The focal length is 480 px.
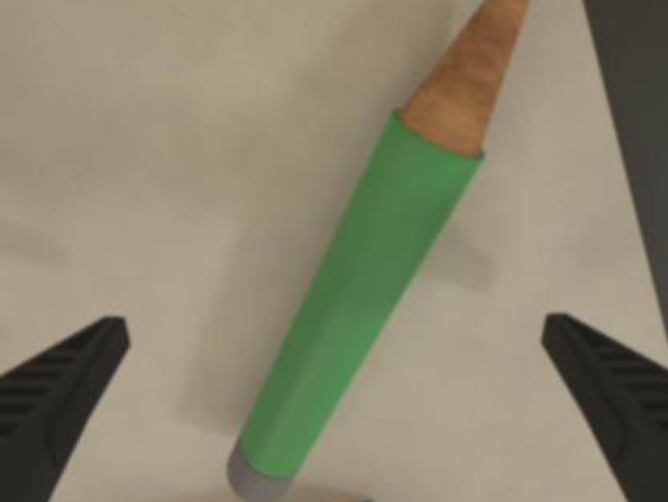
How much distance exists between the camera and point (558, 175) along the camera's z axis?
10.0 centimetres

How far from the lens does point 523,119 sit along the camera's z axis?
0.094m

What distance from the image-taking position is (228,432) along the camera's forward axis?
6.00 inches

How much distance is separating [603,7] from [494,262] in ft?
0.184

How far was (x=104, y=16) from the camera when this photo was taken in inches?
3.48

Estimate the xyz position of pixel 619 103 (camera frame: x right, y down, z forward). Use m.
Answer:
(0.057, -0.029, 0.093)

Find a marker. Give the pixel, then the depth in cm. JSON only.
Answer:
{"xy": [383, 236], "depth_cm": 8.9}

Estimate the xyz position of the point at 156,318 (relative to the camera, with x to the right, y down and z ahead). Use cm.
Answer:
(-4.7, 1.7, 13.0)

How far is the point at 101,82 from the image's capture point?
0.096m

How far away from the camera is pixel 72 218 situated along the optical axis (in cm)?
11.4

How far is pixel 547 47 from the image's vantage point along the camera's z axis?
86 millimetres

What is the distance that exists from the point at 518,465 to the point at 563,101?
0.110m

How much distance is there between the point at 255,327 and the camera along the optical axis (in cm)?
12.9
